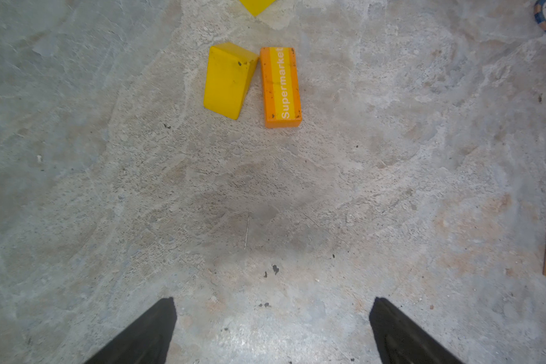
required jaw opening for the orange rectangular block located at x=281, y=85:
28 millimetres.
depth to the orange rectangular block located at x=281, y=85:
166 millimetres.
